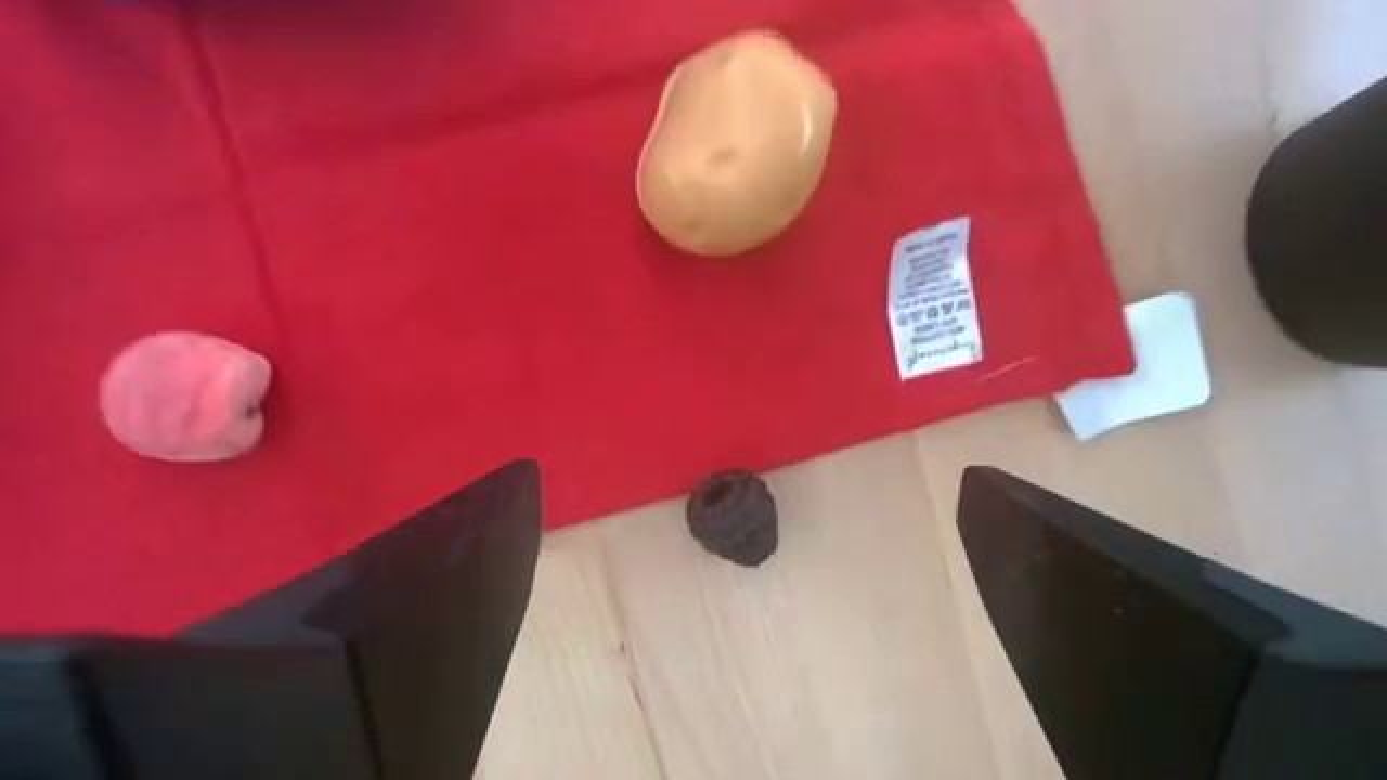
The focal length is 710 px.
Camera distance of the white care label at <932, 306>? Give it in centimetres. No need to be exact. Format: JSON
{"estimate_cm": 20}
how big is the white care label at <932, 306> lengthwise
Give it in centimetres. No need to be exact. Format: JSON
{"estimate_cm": 4}
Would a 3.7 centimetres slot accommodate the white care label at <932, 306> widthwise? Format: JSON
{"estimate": true}
